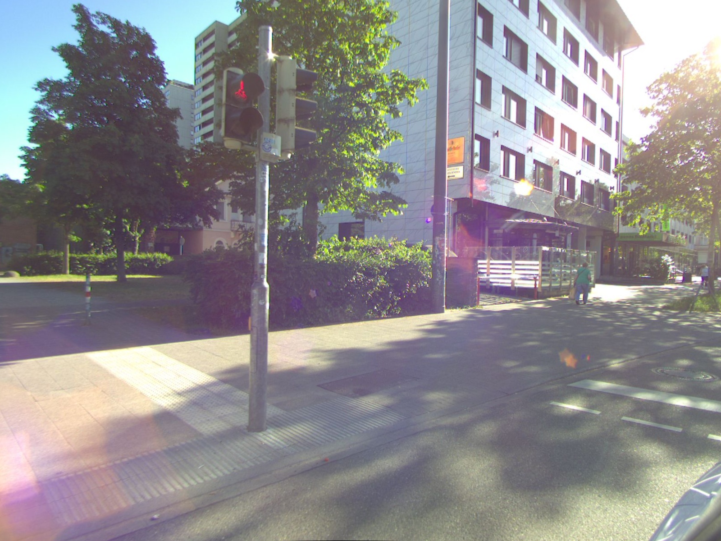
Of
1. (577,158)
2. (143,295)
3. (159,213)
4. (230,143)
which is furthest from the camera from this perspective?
(577,158)

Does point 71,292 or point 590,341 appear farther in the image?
point 71,292

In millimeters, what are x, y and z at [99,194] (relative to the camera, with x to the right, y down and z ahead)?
(-9591, -2706, 16097)

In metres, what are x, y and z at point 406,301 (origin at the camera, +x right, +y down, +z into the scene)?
(1.30, 0.86, 12.94)

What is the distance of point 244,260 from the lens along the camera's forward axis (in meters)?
8.76

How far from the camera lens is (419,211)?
902 inches

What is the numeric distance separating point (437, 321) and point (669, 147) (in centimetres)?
1581

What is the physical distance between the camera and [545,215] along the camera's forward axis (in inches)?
1007

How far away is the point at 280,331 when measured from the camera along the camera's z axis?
859 cm

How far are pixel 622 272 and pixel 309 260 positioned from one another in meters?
39.2

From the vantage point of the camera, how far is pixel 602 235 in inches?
1577

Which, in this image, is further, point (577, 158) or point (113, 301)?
point (577, 158)

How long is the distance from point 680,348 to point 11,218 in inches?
1257

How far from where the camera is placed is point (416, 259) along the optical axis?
13.1 m

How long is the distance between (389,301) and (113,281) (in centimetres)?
1247

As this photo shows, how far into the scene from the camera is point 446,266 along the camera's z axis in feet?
42.0

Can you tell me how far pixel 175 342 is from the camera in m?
7.23

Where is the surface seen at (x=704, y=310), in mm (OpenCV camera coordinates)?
(11497, 1293, 15413)

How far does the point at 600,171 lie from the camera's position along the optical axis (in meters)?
35.0

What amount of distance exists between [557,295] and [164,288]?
1610 cm

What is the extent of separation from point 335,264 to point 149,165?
1181 centimetres

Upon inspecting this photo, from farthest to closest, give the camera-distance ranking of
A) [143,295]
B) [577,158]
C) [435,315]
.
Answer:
[577,158] → [143,295] → [435,315]

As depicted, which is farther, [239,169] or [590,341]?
[239,169]
